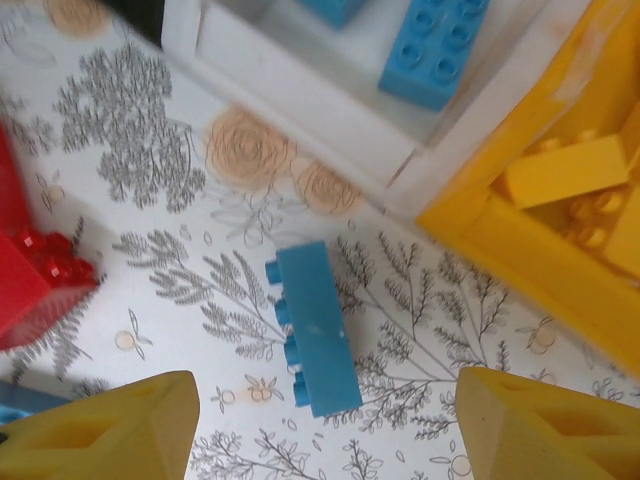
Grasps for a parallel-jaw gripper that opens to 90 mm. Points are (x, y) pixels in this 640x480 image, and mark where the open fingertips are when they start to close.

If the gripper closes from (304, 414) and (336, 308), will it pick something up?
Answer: No

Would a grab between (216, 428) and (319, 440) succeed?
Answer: No

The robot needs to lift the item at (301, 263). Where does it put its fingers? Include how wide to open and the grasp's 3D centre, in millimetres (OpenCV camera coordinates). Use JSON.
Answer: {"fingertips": [[256, 334], [364, 309]], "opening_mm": 48, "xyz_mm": [-5, 35, 168]}

